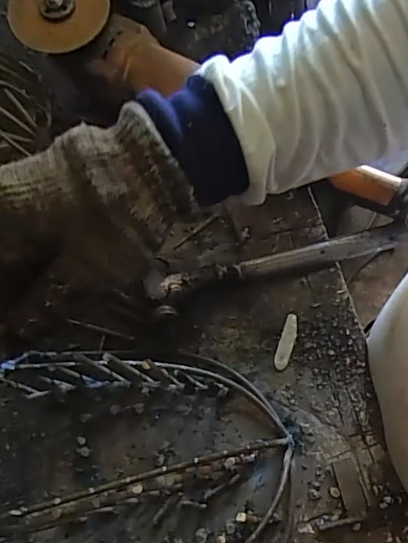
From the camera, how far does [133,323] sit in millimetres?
429

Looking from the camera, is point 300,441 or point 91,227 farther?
point 300,441

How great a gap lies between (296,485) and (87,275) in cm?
21.9

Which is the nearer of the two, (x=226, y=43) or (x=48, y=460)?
(x=48, y=460)

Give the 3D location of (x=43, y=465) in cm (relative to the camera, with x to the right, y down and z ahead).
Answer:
(-12.4, 15.7, 39.4)

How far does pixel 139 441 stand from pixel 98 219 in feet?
0.670

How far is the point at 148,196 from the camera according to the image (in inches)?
11.03

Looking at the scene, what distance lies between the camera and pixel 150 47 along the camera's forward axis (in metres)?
0.473

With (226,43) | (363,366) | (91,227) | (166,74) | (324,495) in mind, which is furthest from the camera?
(226,43)

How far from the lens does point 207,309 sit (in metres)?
0.426

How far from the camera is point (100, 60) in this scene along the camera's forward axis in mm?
469

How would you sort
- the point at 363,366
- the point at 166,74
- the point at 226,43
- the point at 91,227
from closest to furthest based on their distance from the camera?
the point at 91,227, the point at 363,366, the point at 166,74, the point at 226,43

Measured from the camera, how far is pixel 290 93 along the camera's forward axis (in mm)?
290

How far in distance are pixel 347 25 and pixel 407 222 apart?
0.596ft

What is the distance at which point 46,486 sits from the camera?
0.386m

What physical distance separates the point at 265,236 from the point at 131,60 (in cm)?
18.9

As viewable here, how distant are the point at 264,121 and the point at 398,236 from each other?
0.193 m

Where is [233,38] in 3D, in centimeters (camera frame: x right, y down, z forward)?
(3.7, -23.2, 53.7)

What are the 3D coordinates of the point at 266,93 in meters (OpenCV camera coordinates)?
(0.038, -0.098, 0.289)

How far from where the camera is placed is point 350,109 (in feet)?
0.966

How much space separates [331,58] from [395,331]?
175 millimetres

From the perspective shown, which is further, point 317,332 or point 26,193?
point 317,332

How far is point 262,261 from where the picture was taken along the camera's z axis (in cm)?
42.0
